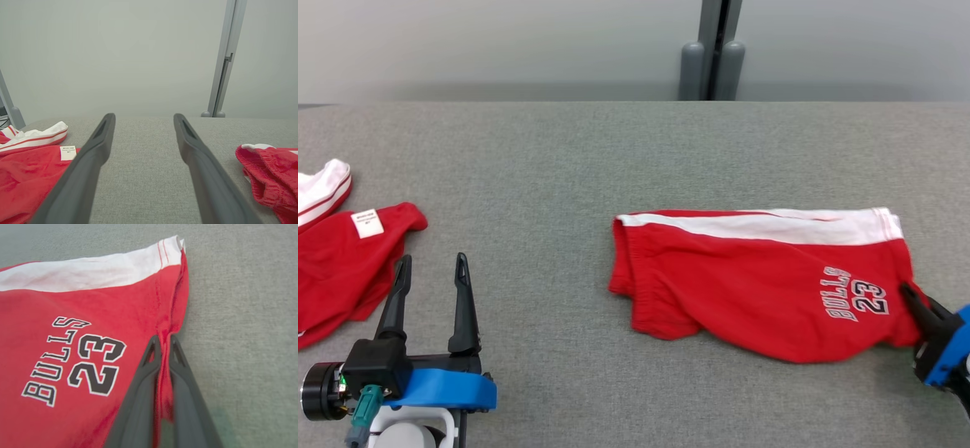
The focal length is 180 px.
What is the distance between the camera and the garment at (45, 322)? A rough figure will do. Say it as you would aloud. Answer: Fifteen centimetres.
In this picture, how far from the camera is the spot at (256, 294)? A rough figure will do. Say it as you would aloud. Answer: Twelve centimetres.
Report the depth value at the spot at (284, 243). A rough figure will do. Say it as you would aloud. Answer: Thirteen centimetres.
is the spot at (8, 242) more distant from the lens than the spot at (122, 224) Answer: Yes.
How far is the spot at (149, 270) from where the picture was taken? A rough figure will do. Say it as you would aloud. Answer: Fifteen centimetres.
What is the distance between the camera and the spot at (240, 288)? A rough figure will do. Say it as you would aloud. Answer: Twelve centimetres.
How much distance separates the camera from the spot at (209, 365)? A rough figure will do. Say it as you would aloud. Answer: Eleven centimetres.
